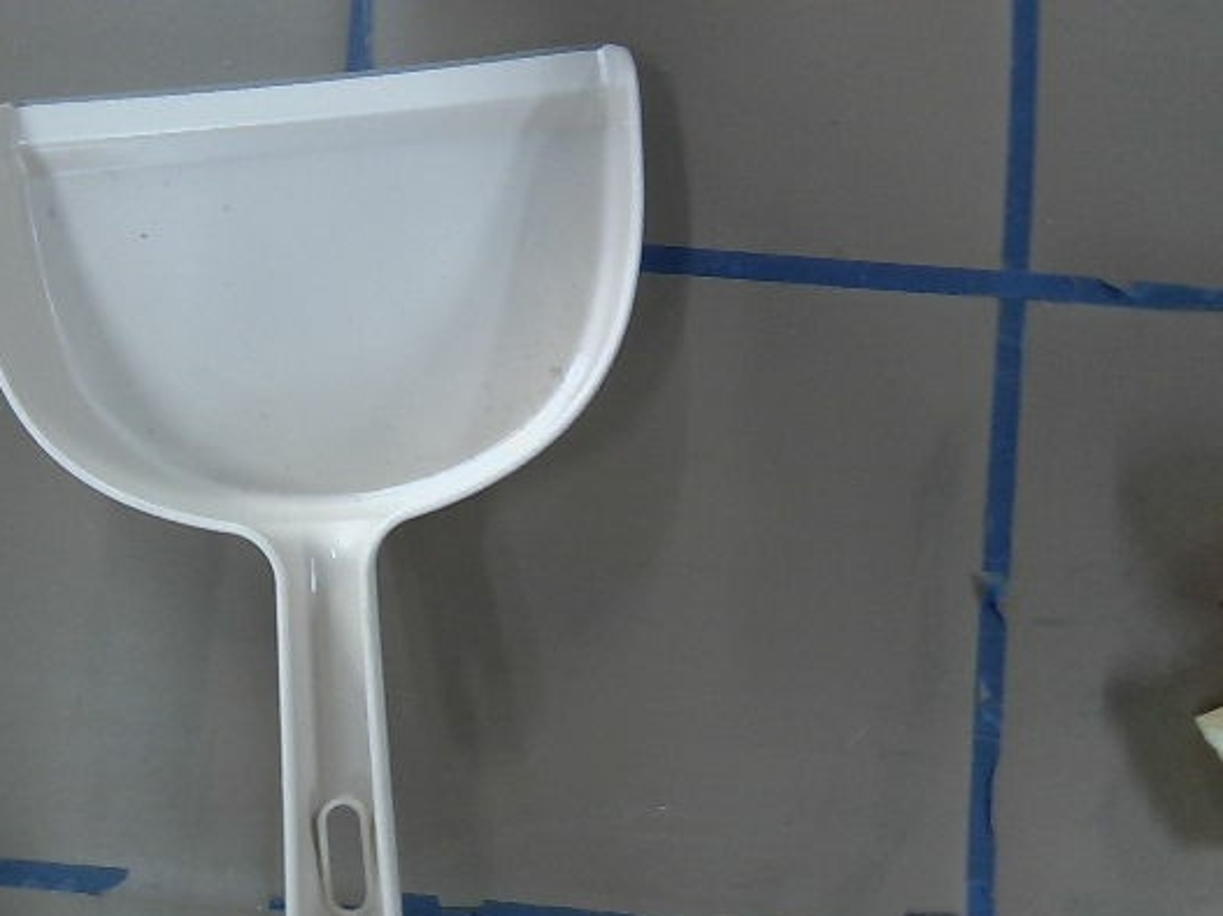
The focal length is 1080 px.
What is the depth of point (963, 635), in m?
0.382
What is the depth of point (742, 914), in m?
0.385
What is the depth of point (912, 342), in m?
0.383
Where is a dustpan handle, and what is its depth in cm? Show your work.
Pixel: (335, 773)
Edge pixels: (282, 759), (386, 753)
Apparent span = √((386 - 282)² + (759 - 753)²) = 104 px
Physical span ≈ 3.0 cm
Distance = focal length · physical span / apparent span = 1080 · 3.0 / 104 = 31.2 cm
